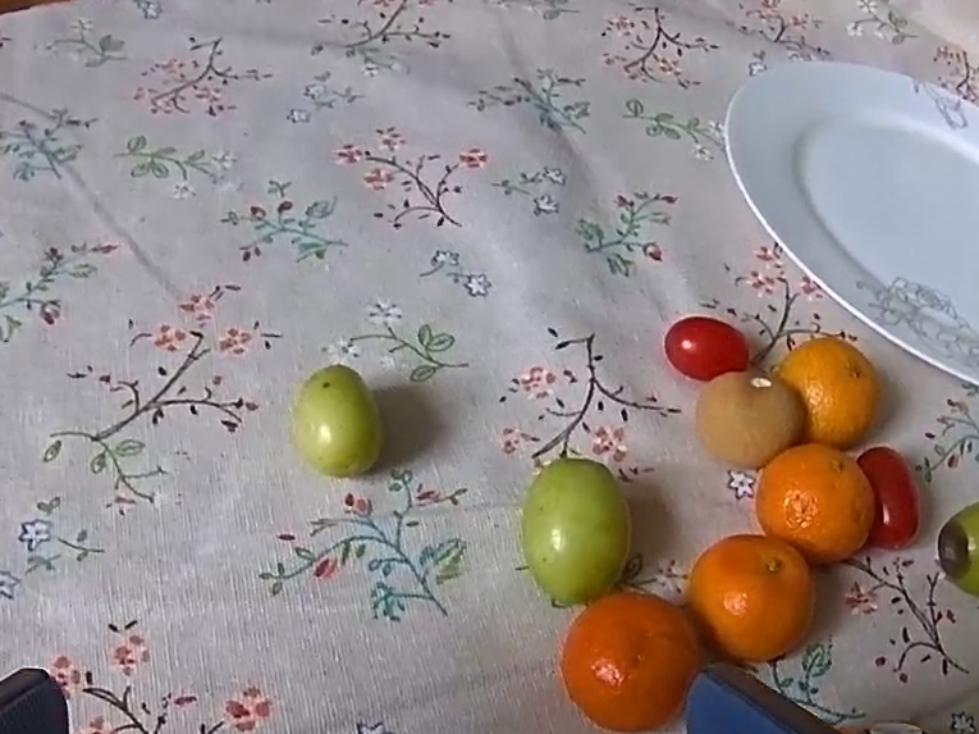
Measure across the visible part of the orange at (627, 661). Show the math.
True size ≈ 3.2 cm
Endpoints: (596, 725), (659, 597)
Size in pixels = sqrt((659 - 596)^2 + (725 - 597)^2) = 143 px
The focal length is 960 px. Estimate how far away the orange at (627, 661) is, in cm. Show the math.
Depth = focal length * true size / size in pixels = 960 * 3.2 / 143 = 21.5 cm
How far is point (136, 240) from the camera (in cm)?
31.1
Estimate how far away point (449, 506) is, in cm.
25.2
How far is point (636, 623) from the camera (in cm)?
20.6
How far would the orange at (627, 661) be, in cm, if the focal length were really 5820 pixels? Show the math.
Depth = focal length * true size / size in pixels = 5820 * 3.2 / 143 = 130.2 cm
